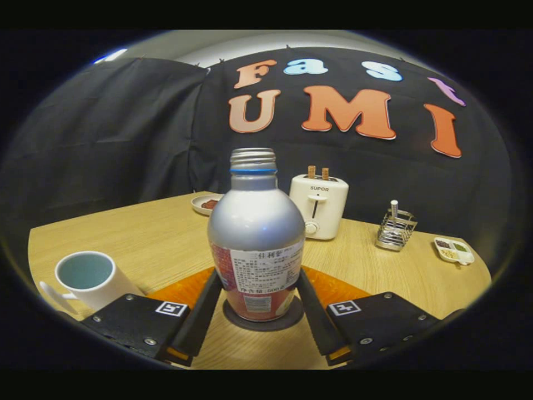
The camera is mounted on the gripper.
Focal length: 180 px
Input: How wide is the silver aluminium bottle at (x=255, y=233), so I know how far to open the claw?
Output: 5.9 centimeters
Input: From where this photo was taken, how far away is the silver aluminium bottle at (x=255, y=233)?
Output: 9.6 centimeters
